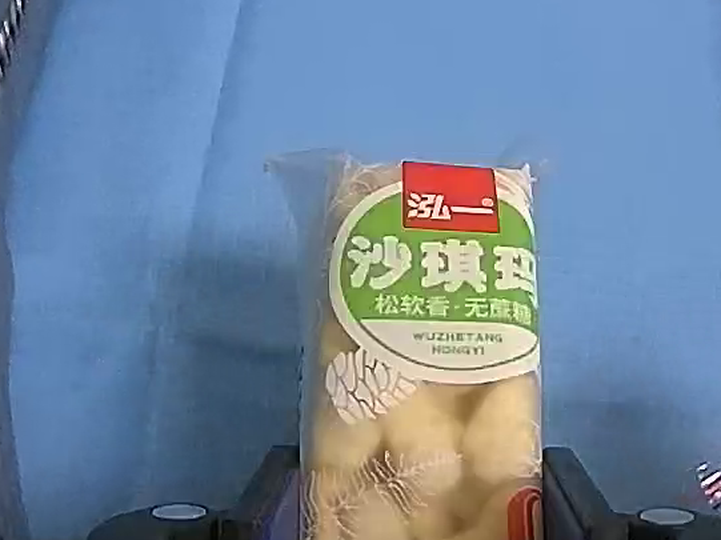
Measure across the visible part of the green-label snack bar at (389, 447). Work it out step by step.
Actual size ≈ 3.6 cm
Opposite edges: (300, 450), (541, 443)
Size in pixels = √((541 − 300)² + (450 − 443)²) = 241 px
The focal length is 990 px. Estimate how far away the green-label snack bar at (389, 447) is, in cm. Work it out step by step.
Depth = focal length × actual size ÷ size in pixels = 990 × 3.6 ÷ 241 = 14.8 cm
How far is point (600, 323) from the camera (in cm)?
27.3
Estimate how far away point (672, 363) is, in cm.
26.9
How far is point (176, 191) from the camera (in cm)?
26.0
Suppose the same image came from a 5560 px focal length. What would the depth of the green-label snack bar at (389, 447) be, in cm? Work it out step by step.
Depth = focal length × actual size ÷ size in pixels = 5560 × 3.6 ÷ 241 = 83.1 cm
